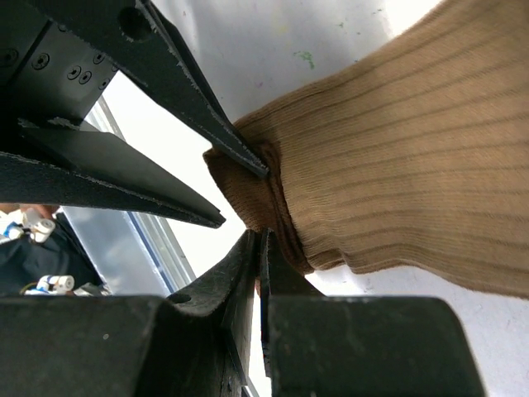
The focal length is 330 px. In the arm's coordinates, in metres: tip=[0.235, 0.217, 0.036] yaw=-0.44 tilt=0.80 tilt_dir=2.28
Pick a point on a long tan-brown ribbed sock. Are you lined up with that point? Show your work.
Long tan-brown ribbed sock: at (397, 155)
Going straight down, the gripper lands at: (288, 218)
Offset right in the picture ≈ 0.045 m
Offset up in the picture ≈ 0.049 m
Picture right, in the arm's axes = (cos(yaw), sin(yaw)) = (cos(-0.44), sin(-0.44)) = (0.905, -0.426)
Picture up, in the arm's axes = (-sin(yaw), cos(yaw)) = (0.426, 0.905)
Move = offset right × picture right + offset up × picture up = 0.045 × (0.905, -0.426) + 0.049 × (0.426, 0.905) = (0.062, 0.025) m
Target = tip + move = (0.235, 0.217) + (0.062, 0.025) = (0.297, 0.242) m
Length of the move = √(0.062² + 0.025²) = 0.067 m
Lined up (within 0.02 m)? 0.067 ≥ 0.02, so no
